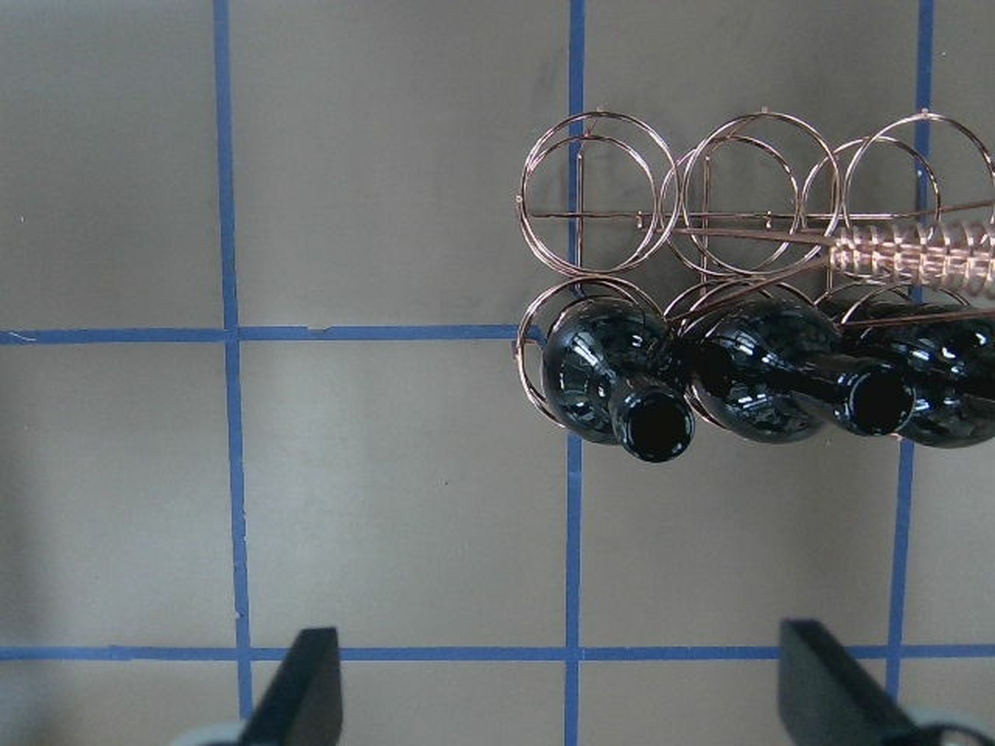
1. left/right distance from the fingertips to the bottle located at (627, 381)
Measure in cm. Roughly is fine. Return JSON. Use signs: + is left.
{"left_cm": -4}
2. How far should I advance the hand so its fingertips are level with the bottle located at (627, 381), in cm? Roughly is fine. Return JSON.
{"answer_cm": 13}
